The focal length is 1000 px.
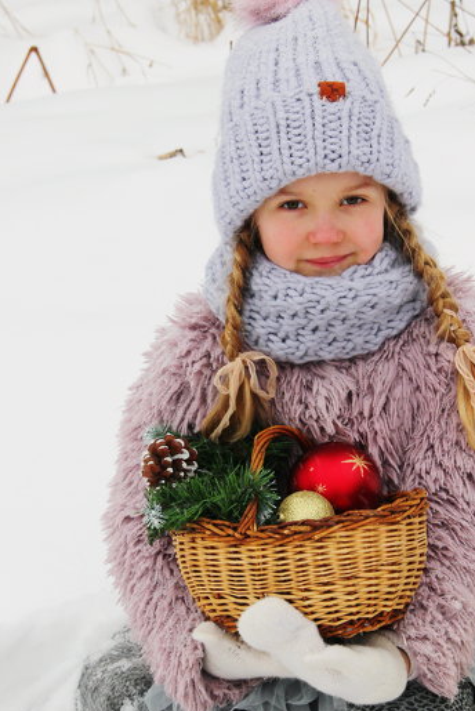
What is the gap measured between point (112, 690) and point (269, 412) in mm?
544

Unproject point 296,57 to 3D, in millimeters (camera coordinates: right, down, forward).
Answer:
(84, -425, 1448)

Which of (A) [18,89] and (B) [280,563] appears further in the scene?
(A) [18,89]

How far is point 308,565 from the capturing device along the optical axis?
1.22m

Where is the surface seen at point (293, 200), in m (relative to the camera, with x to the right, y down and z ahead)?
(0.08, -0.22, 1.44)

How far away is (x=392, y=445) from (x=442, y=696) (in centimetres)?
37

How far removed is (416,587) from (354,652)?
0.48 feet

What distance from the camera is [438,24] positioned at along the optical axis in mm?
4411

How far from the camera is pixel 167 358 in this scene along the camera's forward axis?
1.54 metres

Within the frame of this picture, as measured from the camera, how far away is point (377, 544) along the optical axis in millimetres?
1237

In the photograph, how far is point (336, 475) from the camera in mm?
1364

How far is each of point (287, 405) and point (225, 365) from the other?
0.38ft

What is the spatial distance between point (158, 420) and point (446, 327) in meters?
0.45

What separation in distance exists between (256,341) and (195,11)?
3.40m

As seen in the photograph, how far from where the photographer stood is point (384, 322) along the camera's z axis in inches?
57.6

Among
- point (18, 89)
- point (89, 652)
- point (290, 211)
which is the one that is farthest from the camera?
point (18, 89)

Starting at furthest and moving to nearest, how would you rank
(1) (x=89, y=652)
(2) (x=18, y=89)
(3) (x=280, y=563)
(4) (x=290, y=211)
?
1. (2) (x=18, y=89)
2. (1) (x=89, y=652)
3. (4) (x=290, y=211)
4. (3) (x=280, y=563)

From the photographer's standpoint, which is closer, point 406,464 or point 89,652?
point 406,464

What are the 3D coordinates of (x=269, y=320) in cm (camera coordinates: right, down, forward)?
(5, -5, 145)

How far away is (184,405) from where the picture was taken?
1510 mm

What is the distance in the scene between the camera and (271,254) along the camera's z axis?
4.81ft

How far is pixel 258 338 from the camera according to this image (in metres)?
1.48
